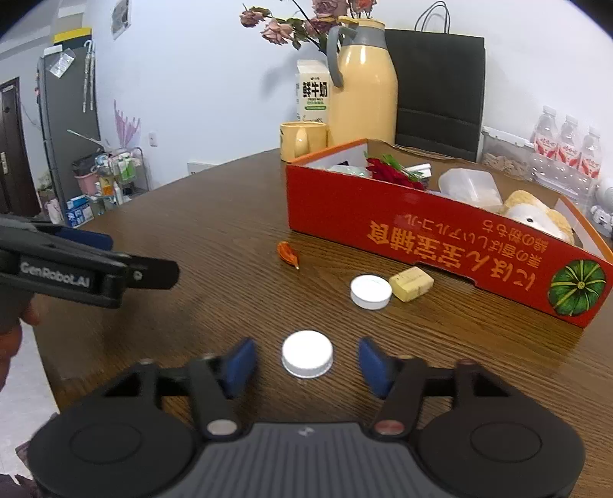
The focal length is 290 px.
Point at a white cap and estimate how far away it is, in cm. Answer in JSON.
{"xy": [307, 350], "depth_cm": 15.9}
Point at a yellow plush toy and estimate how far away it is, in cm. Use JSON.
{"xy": [522, 206], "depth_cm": 21.5}
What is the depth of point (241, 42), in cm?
75.3
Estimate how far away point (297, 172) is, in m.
0.249
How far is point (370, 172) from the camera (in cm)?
28.3
